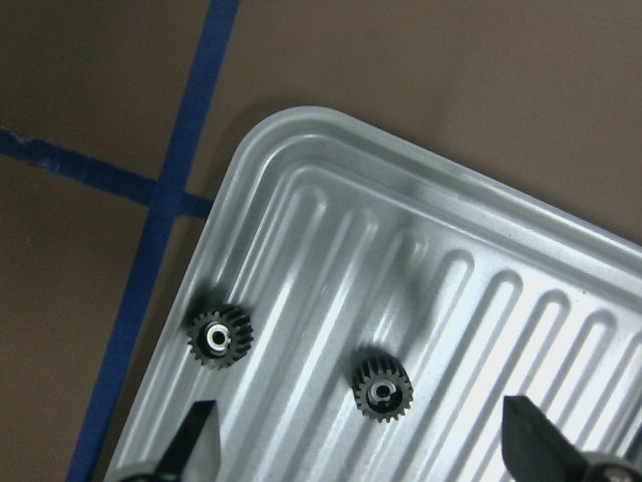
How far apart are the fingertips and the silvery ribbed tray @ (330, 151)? 9.1 centimetres
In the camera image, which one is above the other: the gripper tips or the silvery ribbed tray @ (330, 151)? the silvery ribbed tray @ (330, 151)
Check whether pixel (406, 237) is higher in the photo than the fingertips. yes
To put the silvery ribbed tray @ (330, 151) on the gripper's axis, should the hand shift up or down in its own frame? up
